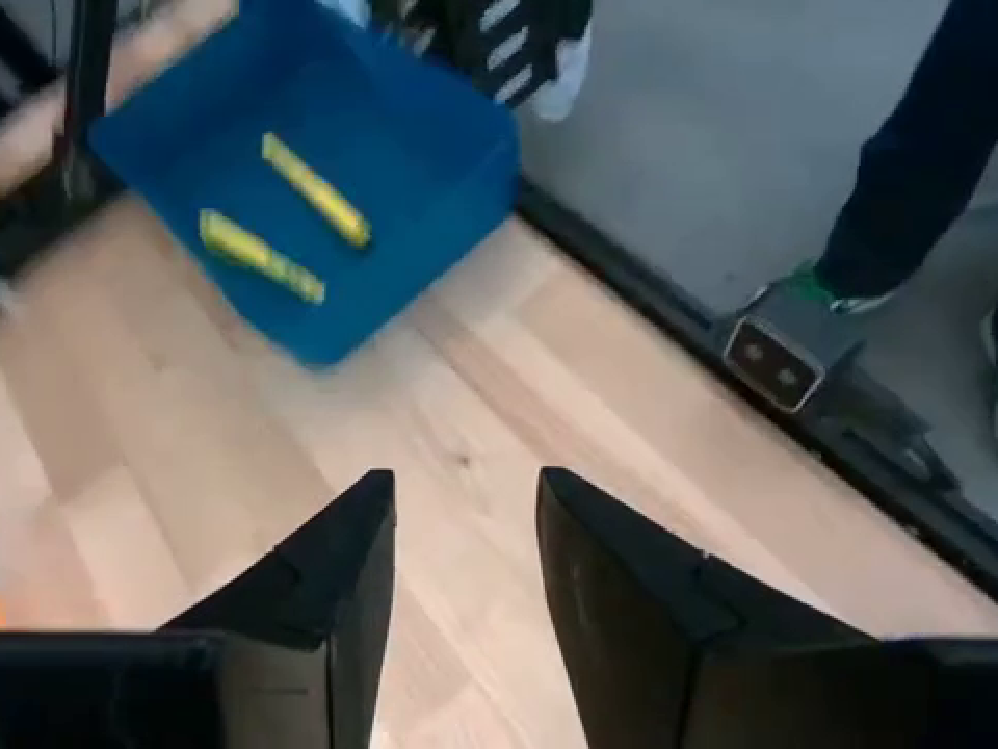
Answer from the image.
1. how far do I still have to push forward to be even with the blue tray located at 312,169
A rough figure will do.
Roughly 408 millimetres.
2. How should I move, left or right, to get my gripper in line with the blue tray located at 312,169?
The answer is left.
3. In the wrist cam, what up/down offset separates the end effector's pointing axis from the blue tray located at 312,169? A rough figure will do.
Looks like 34 millimetres up.
